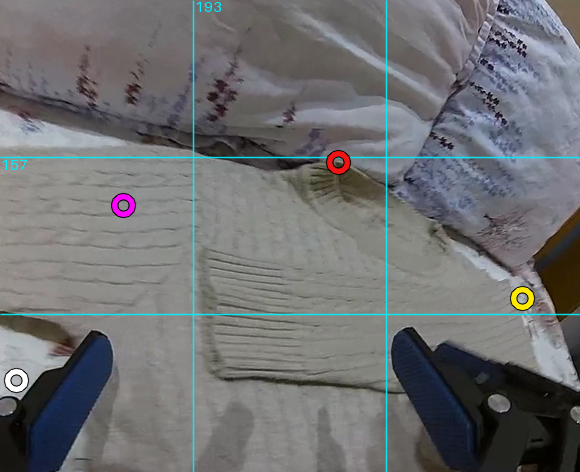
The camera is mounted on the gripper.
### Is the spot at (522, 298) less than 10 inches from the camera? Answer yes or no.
no

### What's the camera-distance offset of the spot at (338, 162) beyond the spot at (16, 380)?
7.3 inches

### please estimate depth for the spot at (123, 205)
7.3 inches

